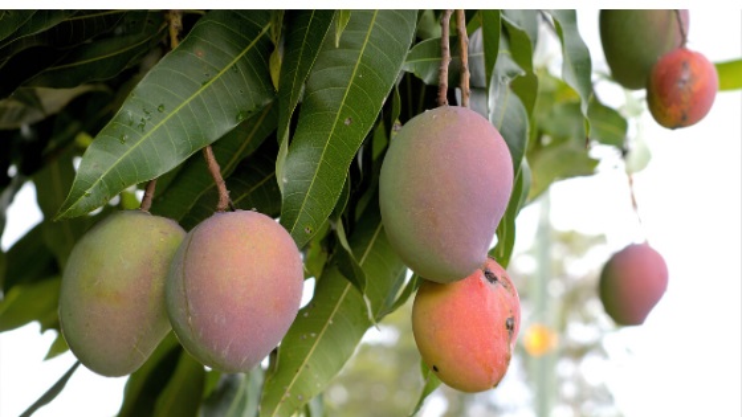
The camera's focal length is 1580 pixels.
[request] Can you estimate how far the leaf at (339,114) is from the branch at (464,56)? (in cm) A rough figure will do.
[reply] 9 cm
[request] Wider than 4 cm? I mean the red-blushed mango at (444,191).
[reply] yes
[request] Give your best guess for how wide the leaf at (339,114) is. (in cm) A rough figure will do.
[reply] 5 cm
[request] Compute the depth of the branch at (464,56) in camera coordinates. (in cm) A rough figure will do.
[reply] 102 cm
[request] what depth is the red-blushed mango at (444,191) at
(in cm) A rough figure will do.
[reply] 93 cm
